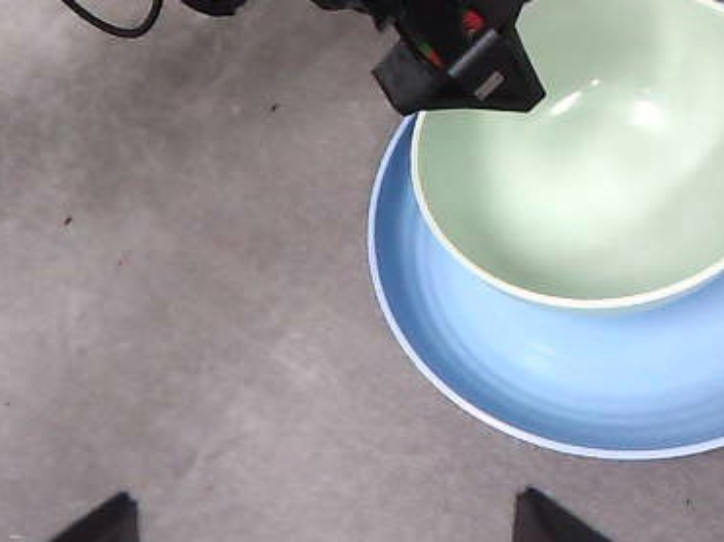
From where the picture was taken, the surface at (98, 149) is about 0.468 m away.
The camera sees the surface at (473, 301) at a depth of 0.378 m.
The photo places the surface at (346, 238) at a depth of 0.410 m.
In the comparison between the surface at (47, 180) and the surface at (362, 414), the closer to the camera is the surface at (362, 414).
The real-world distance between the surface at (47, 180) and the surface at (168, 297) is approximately 0.109 m.
